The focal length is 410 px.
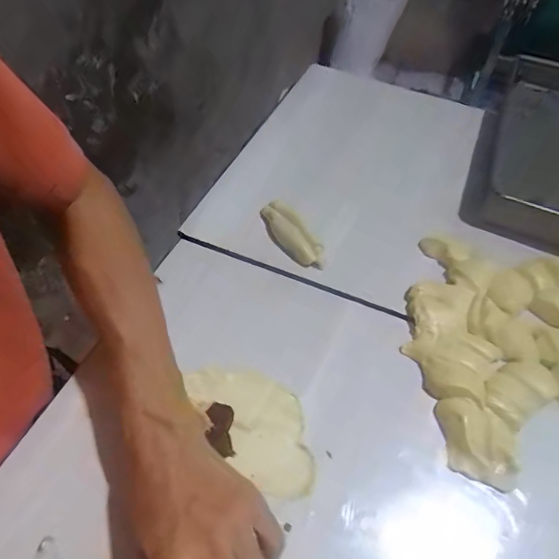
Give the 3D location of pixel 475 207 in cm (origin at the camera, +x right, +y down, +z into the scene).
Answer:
(25.8, -9.5, 54.6)

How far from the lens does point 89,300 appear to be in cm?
33.3

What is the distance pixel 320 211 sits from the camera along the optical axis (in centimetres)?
49.8

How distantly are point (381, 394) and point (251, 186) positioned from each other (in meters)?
0.299

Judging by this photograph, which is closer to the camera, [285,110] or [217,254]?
[285,110]

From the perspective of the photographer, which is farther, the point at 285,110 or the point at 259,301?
the point at 259,301

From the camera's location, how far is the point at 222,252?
19.20 inches

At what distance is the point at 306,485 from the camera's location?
335mm

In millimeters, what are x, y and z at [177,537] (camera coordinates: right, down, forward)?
(-61, 155, 250)

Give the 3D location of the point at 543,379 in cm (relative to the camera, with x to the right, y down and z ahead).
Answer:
(25.5, 9.7, 40.0)

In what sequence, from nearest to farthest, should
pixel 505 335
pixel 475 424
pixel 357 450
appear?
pixel 475 424 → pixel 505 335 → pixel 357 450

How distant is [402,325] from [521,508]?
225mm

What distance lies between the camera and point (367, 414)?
472 mm

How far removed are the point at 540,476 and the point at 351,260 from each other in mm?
305

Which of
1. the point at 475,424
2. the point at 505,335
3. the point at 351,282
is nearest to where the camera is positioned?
the point at 475,424

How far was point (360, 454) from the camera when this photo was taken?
478mm

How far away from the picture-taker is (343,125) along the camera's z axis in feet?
1.269

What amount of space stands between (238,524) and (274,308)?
255 mm

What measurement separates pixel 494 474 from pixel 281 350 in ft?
0.801

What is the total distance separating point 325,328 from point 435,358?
0.399 ft

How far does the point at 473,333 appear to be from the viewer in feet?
1.406

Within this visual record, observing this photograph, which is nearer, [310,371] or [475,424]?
[475,424]

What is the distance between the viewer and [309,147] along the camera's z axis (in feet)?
1.449
